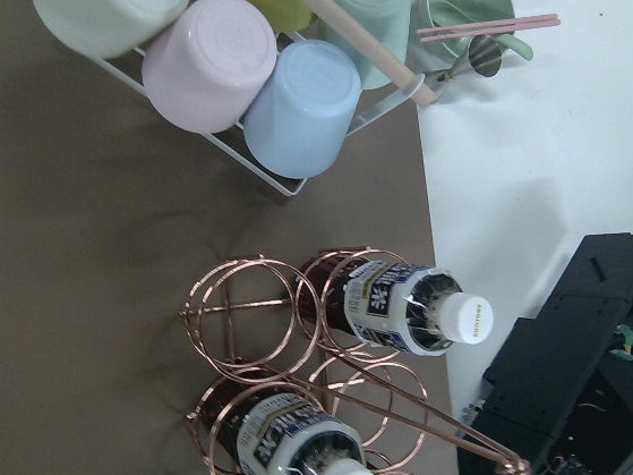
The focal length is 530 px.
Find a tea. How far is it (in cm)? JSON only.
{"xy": [396, 308], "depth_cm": 33.5}
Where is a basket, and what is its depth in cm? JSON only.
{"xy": [321, 370], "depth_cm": 48.0}
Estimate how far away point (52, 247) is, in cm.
40.8
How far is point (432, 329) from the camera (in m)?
0.330
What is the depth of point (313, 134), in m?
0.356
